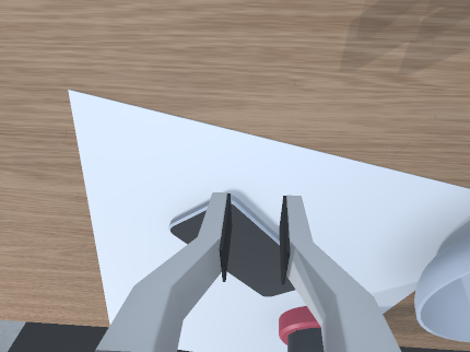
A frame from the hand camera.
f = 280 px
forward distance from the fingertips along the gripper's axis to the phone:
6cm.
the spot at pixel 58,249 horizontal offset from tool tip:
Left 20cm.
tool tip to the spot at pixel 100,201 along axis:
7cm.
the phone lateral position vs fingertips:
Left 1cm.
hand lateral shift for the spot at pixel 100,201:
Left 13cm.
